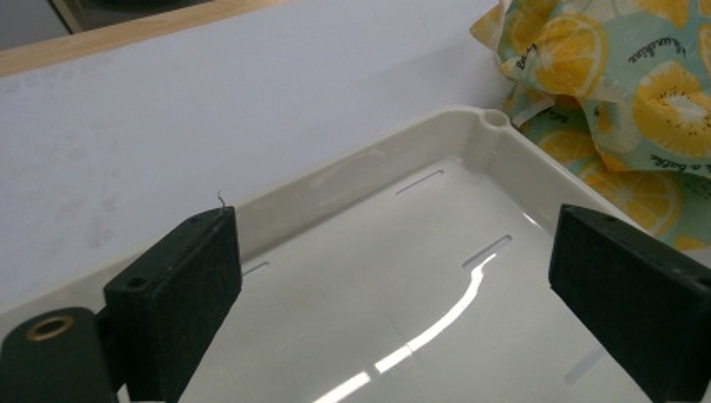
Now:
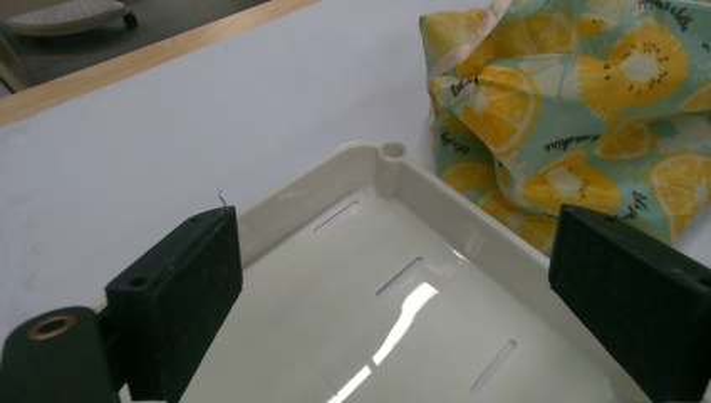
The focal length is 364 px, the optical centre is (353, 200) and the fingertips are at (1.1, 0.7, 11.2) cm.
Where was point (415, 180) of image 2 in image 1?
[514, 151]
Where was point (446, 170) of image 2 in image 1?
[543, 137]
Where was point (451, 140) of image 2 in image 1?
[548, 109]
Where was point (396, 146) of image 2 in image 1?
[498, 115]
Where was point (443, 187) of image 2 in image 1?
[544, 157]
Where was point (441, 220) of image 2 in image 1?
[538, 199]
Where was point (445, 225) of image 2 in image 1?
[541, 205]
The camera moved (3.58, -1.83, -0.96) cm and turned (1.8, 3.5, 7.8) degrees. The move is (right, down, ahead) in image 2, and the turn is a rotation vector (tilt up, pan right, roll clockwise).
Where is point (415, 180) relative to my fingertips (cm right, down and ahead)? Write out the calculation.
In image 1: (514, 151)
Lens distortion: small
With the camera's turn undone = (514, 151) rotated by (-1.8, -3.5, -7.8) degrees = (480, 144)
Disparity in x = 480 - 415 = 65 px
Pixels from centre = 480 - 353 = 127 px
Depth = (focal length · move right - pixels from centre · move ahead) / disparity = (364 · 3.58 - 127 · (-0.96)) / 65 = (1303.12 - (-121.92)) / 65 = 1425.04 / 65 = 21.9 cm
Right of the camera = (x - centre x) · depth / focal length = (415 - 353) · 21.9 / 364 = 3.7 cm
Down from the camera = (y - centre y) · depth / focal length = (180 - 200) · 21.9 / 364 = -1.2 cm
Offset = (right, down, depth) - fingertips = (3.7, -1.2, 21.9) - (1.1, 0.7, 11.2) = (2.6, -1.9, 10.7) cm
If I closed now, would that point be between the fingertips? no
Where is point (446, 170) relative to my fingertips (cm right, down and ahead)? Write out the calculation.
In image 1: (543, 137)
Lens distortion: small
With the camera's turn undone = (543, 137) rotated by (-1.8, -3.5, -7.8) degrees = (506, 127)
Disparity in x = 506 - 446 = 60 px
Pixels from centre = 506 - 353 = 153 px
Depth = (focal length · move right - pixels from centre · move ahead) / disparity = (364 · 3.58 - 153 · (-0.96)) / 60 = (1303.12 - (-146.88)) / 60 = 1450 / 60 = 24.2 cm
Right of the camera = (x - centre x) · depth / focal length = (446 - 353) · 24.2 / 364 = 6.2 cm
Down from the camera = (y - centre y) · depth / focal length = (170 - 200) · 24.2 / 364 = -2.0 cm
Offset = (right, down, depth) - fingertips = (6.2, -2.0, 24.2) - (1.1, 0.7, 11.2) = (5.1, -2.7, 13.0) cm
If I closed now, would that point be between the fingertips? no
